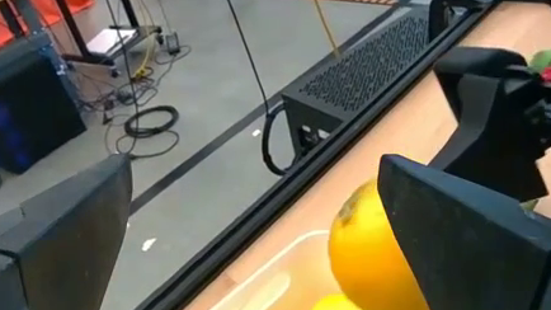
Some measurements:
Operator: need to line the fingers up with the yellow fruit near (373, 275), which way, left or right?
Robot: right
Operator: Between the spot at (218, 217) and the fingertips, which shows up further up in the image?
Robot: the fingertips
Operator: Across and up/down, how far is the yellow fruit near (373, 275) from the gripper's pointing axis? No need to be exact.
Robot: right: 4 centimeters, down: 4 centimeters
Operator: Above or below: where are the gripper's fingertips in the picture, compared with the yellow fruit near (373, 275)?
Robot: above
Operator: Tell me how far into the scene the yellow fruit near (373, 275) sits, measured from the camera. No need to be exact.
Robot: 13 centimeters
